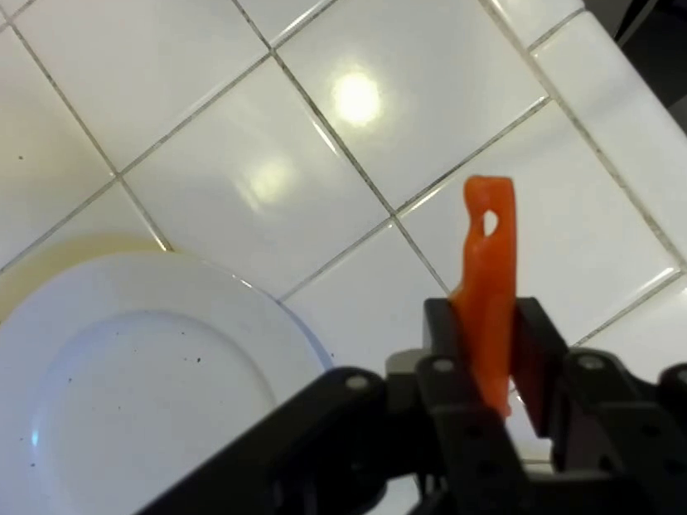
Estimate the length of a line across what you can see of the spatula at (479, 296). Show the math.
True size ≈ 1.7 cm
Endpoints: (451, 295), (515, 298)
Size in pixels = sqrt((515 - 451)^2 + (298 - 295)^2) = 64 px
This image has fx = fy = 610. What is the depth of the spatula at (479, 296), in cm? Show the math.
Distance from the camera = focal length * true size / size in pixels = 610 * 1.7 / 64 = 16.2 cm
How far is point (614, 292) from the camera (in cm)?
31.2
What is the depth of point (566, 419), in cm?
12.7
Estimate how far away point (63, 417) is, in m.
0.34
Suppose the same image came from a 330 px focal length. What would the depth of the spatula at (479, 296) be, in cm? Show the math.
Distance from the camera = focal length * true size / size in pixels = 330 * 1.7 / 64 = 8.8 cm
